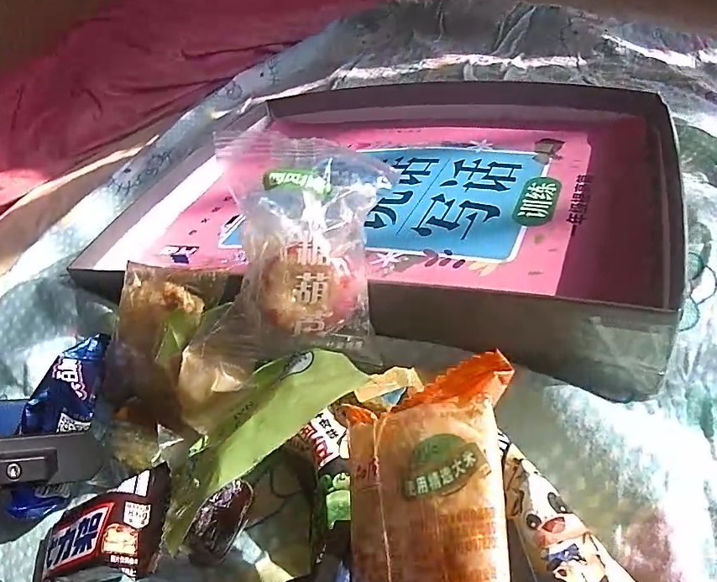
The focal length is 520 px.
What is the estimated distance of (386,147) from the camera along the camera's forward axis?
34.3cm

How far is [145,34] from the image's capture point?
26.38 inches

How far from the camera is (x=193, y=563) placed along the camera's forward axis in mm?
153

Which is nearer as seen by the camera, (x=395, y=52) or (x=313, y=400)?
(x=313, y=400)

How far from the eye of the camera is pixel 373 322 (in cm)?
18.9

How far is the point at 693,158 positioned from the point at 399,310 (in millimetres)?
234

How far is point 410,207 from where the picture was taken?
270 millimetres

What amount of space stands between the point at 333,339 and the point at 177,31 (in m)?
0.734

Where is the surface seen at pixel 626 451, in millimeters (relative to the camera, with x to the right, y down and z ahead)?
(77, 44, 128)

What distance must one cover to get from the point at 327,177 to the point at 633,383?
122 mm

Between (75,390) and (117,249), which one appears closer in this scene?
(75,390)

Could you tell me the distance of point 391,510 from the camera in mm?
93

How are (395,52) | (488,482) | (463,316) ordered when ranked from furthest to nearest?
(395,52)
(463,316)
(488,482)

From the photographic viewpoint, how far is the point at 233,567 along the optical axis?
15.0cm

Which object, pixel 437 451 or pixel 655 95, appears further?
pixel 655 95

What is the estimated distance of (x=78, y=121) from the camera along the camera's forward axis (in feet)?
2.035

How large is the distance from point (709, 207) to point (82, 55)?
80.0cm

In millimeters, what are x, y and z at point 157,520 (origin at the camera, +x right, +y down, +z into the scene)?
(-67, 70, 146)

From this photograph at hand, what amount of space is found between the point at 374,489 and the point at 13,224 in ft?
1.979

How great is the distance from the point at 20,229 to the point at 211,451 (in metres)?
0.496

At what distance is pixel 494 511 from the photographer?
86mm

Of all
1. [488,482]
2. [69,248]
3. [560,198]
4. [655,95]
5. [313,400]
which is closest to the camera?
[488,482]

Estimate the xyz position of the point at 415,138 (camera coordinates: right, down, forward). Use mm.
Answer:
(36, -106, 344)
